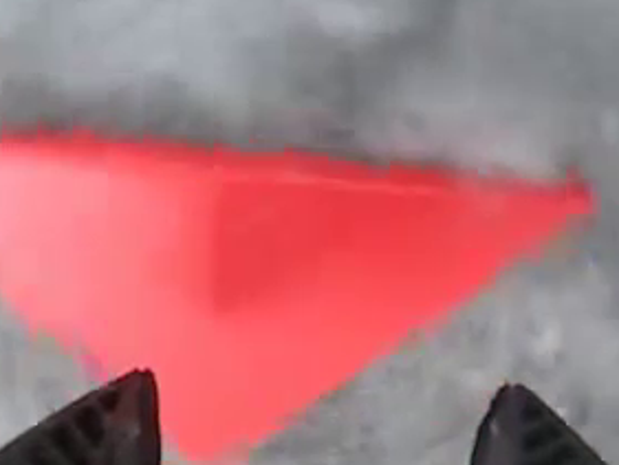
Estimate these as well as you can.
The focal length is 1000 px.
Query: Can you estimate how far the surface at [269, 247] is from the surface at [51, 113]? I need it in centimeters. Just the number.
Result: 3.4
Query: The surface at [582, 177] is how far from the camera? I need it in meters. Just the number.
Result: 0.138
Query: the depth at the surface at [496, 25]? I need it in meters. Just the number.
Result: 0.129
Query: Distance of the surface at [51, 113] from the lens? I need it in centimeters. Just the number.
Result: 13.0
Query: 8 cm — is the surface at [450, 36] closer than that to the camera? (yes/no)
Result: No.
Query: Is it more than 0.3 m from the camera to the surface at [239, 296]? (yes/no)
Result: No.
